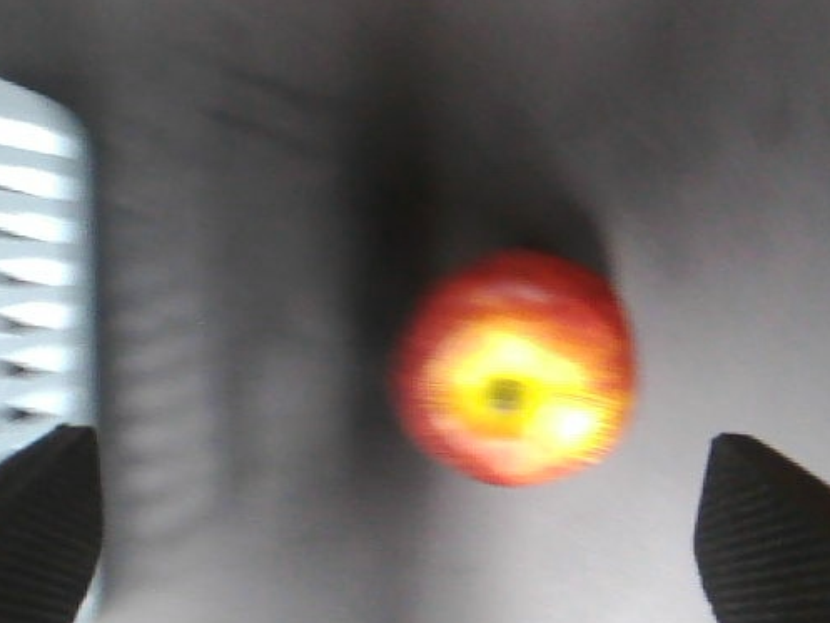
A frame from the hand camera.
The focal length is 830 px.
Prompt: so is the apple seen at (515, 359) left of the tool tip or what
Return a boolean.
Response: False

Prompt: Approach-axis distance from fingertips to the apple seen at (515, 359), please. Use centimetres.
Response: Approximately 10.1 cm.

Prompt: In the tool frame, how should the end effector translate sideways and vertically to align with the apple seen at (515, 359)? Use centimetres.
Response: Right by 2.7 cm; down by 3.2 cm.

